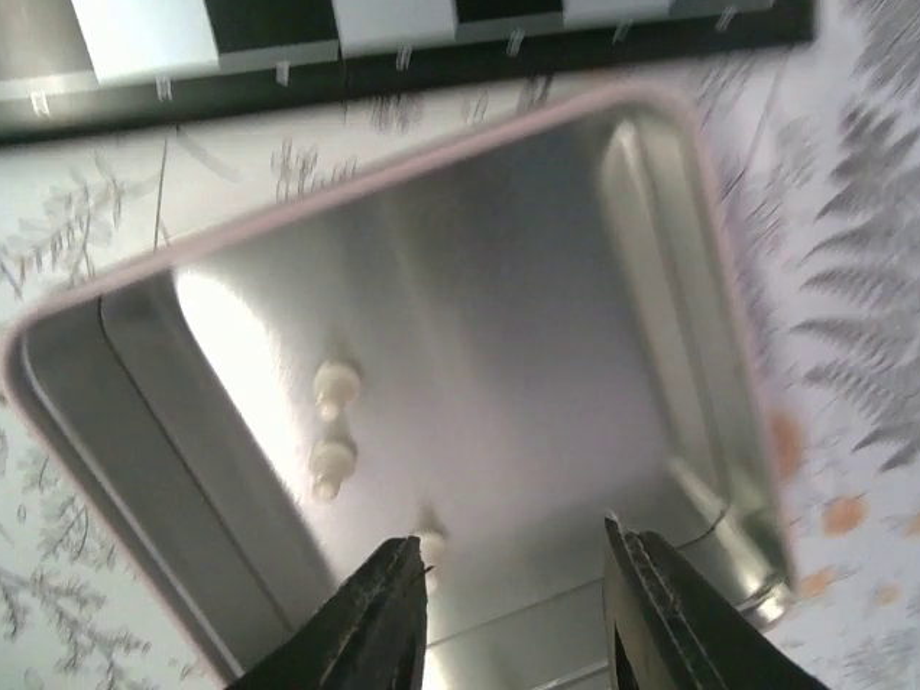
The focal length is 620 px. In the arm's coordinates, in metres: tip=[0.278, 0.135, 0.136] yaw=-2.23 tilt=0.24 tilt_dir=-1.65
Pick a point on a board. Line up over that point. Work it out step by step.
Board: at (28, 68)
Where the gripper would land: (457, 335)
Error right in the picture ≈ -0.110 m
Error up in the picture ≈ 0.084 m
Picture right, in the arm's axes = (cos(yaw), sin(yaw)) = (cos(-2.23), sin(-2.23)) = (-0.612, -0.790)
Picture up, in the arm's axes = (-sin(yaw), cos(yaw)) = (0.790, -0.612)
Move = error right * picture right + error up * picture up = -0.110 * (-0.612, -0.790) + 0.084 * (0.790, -0.612) = (0.134, 0.035) m
Goal = tip + move = (0.278, 0.135) + (0.134, 0.035) = (0.412, 0.170) m
Distance to move = sqrt(0.134^2 + 0.035^2) = 0.138 m
Lined up to begin with (within 0.02 m)? 0.138 >= 0.02, so no
